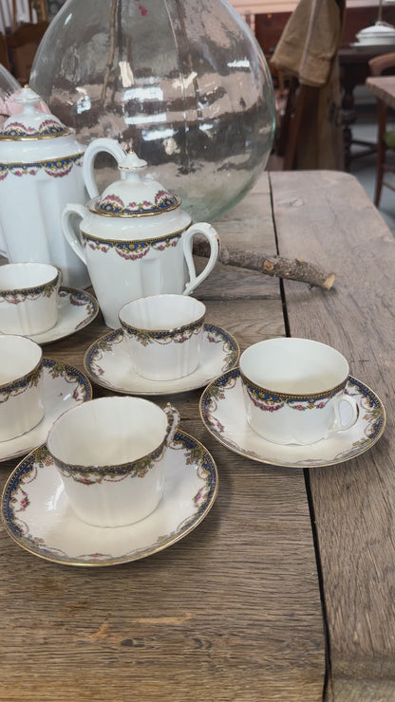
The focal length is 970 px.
Where along the depth axis is the porcelain saucer at 292,455, counting from the camera, in cm? 72cm.
Find the distance between the white teacup at 112,457 and the camera. Use cm. 71cm.
What is the depth value of the sugar bowl lid at 134,193, in cm? 87cm.
Can you tell if point 362,477 is more than 42cm away from the camera? Reply YES or NO. YES.
